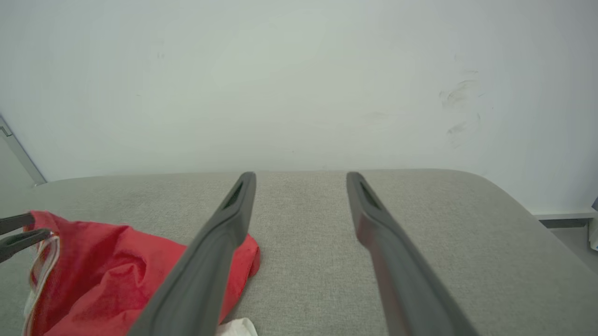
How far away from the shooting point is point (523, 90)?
539 millimetres

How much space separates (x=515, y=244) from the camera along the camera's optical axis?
0.970ft

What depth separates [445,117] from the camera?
0.588 metres

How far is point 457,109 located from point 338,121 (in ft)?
0.996

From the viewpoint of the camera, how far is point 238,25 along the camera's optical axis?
0.527 m

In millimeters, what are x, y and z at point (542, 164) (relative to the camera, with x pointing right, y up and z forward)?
(705, 0, 626)

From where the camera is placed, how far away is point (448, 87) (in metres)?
0.552

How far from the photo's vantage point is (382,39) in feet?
1.697

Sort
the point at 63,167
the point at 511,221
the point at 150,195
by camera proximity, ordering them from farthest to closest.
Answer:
the point at 63,167, the point at 150,195, the point at 511,221

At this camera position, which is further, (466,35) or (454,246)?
(466,35)

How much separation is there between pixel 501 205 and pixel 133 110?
892 mm

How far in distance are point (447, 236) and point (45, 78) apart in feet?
3.469

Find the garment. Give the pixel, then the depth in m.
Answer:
[116,261], 0.242 m

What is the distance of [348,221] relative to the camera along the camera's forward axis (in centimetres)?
34.1

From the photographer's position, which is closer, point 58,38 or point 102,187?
point 102,187

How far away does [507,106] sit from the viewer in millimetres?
561

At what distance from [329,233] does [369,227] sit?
25.6cm

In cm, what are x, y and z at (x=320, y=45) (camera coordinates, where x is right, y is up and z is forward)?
(5.2, 28.1, 53.4)
